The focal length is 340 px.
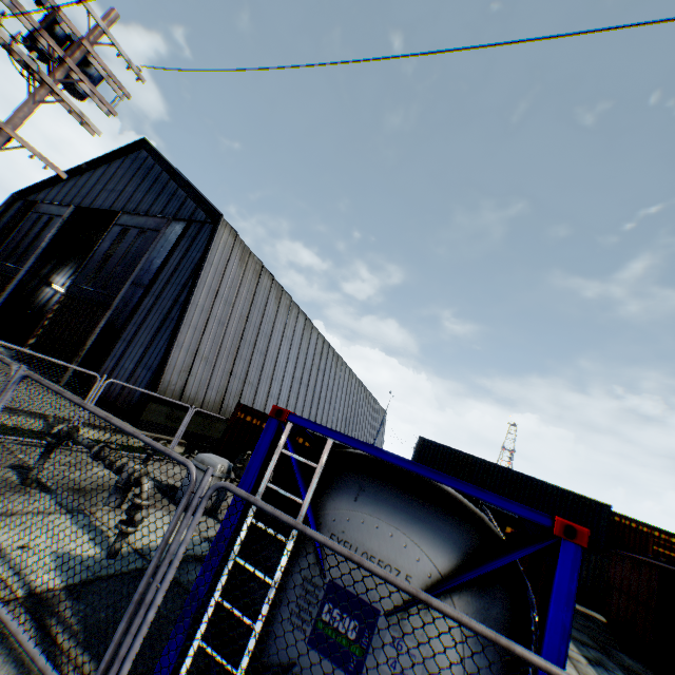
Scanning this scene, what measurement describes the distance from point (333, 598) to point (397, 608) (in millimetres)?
533

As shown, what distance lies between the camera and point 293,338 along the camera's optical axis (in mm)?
25562

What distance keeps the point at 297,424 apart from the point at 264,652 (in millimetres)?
1916

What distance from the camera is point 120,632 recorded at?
292 centimetres

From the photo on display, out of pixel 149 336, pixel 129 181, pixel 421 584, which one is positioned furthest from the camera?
pixel 129 181

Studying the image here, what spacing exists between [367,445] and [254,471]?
4.05 feet

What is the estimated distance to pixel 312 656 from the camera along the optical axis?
8.98 ft

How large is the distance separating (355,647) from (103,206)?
92.3 feet

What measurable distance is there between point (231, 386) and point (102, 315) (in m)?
7.56

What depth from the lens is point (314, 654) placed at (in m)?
2.74

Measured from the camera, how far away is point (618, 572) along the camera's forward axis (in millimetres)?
16688

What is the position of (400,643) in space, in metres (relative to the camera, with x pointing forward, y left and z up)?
(2.60, -0.48, -2.36)

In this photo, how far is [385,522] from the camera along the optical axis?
3057 millimetres

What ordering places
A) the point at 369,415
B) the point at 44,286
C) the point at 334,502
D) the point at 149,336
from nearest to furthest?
the point at 334,502
the point at 149,336
the point at 44,286
the point at 369,415

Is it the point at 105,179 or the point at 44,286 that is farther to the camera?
the point at 44,286

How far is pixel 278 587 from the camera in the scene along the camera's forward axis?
10.0 feet

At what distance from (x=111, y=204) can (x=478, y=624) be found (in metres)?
28.2

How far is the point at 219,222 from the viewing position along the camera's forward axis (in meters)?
17.6

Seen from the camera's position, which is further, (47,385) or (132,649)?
(47,385)

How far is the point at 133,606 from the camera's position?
117 inches

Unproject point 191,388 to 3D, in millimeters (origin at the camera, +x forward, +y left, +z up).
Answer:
(16141, 6986, -2446)

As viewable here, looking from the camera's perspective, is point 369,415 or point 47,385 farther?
point 369,415

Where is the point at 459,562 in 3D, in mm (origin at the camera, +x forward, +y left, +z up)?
(2807, -1013, -1873)
